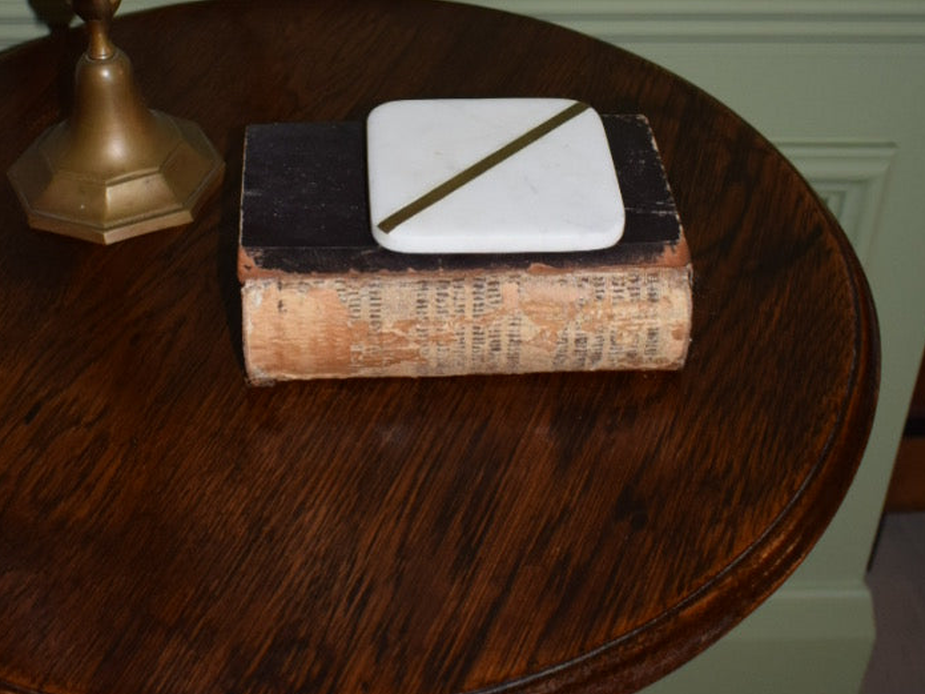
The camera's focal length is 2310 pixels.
**Question:** Is the camera more than 70cm away from the spot at pixel <310, 540>? True or false?
**Answer:** True

**Question:** How far into the scene is the antique book at <446, 295>, counting from the camera? (in cm)
**Answer:** 103.1

**Question:** What's the range from the camera to the book spine at <463, 325>? (in cm)
**Answer:** 104.1

**Question:** Can you tell how far the spot at pixel <572, 370> is from the camera? (in cm)
**Answer:** 106.2

**Question:** What's the straight distance from the antique book at <446, 295> over to the book spine at <463, 325>? (in cm)
**Answer:** 1.9

**Question:** From the camera, how far is the spot at pixel <580, 358>? (in cm)
**Answer:** 105.5

**Question:** What is the distance between the camera and the spot at pixel <724, 545>? (in cm)
**Answer:** 98.4

